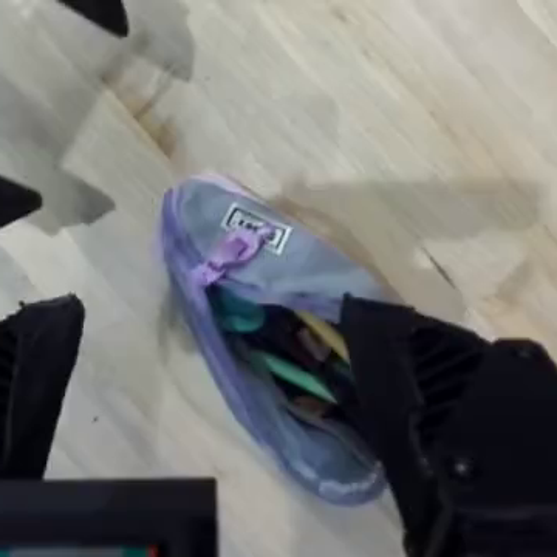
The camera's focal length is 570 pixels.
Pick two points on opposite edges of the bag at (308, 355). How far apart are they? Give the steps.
True span: about 21.2 cm
Opposite edges: (216, 177), (380, 491)
Apparent span = sqrt((380 - 216)^2 + (491 - 177)^2) = 354 px
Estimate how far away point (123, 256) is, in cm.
40.7
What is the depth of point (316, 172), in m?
0.379
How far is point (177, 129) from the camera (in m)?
0.391
